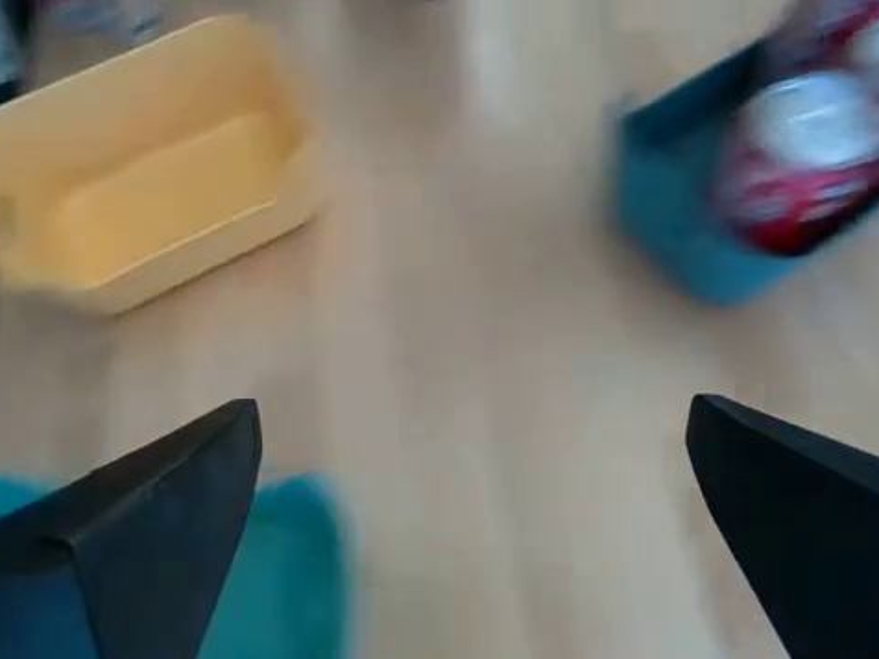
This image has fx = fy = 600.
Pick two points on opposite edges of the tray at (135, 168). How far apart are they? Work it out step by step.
Actual size ≈ 15.2 cm
Edges: (86, 70), (176, 284)
Apparent size = √((176 − 86)² + (284 − 70)²) = 232 px
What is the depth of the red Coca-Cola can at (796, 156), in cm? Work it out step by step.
Actual size ≈ 6.8 cm
Edges: (746, 106), (848, 208)
Apparent size = √((848 − 746)² + (208 − 106)²) = 144 px
Depth = focal length × actual size ÷ apparent size = 600 × 6.8 ÷ 144 = 28.3 cm
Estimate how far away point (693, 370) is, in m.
0.361
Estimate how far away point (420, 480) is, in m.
0.346
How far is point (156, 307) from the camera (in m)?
0.406
